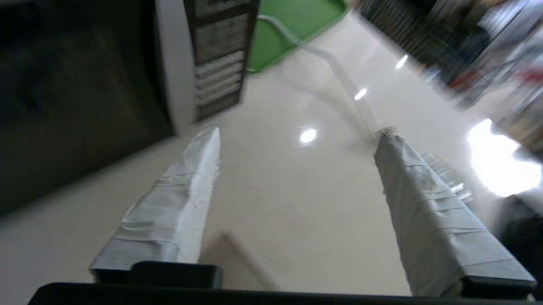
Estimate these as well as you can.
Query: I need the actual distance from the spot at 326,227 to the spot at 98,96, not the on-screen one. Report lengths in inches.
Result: 15 inches.
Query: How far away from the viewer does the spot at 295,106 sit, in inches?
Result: 22 inches.
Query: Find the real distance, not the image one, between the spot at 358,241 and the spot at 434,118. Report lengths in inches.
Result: 15 inches.
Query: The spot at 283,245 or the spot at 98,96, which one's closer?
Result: The spot at 98,96.
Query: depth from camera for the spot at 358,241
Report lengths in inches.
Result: 18 inches.
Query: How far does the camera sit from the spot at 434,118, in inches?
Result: 25 inches.
